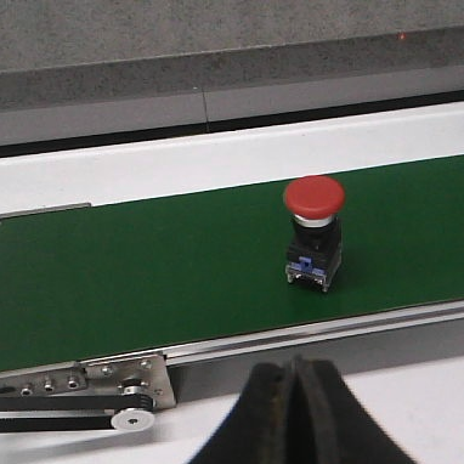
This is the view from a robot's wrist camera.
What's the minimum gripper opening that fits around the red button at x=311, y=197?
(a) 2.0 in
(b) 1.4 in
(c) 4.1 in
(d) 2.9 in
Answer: (b)
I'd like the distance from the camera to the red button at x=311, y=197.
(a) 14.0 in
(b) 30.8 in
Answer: (a)
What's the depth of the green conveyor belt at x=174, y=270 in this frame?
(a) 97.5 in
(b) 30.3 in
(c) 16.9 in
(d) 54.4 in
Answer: (c)
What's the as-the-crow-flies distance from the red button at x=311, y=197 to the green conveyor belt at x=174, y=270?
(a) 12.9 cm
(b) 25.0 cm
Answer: (a)
